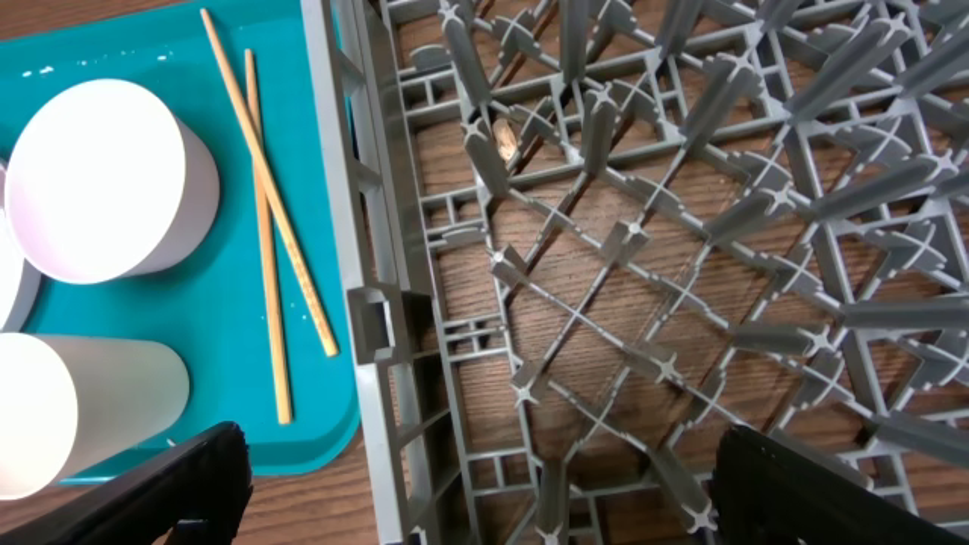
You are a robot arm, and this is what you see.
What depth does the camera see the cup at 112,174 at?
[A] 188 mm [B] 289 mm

B

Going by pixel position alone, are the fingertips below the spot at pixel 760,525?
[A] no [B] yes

A

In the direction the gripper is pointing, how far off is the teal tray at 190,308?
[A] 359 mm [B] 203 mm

B

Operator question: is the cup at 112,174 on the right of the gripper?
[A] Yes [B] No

B

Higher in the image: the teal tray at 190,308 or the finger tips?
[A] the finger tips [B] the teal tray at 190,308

B

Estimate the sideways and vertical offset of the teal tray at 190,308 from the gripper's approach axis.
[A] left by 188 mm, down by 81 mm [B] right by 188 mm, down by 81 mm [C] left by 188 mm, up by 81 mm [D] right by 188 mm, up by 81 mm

A

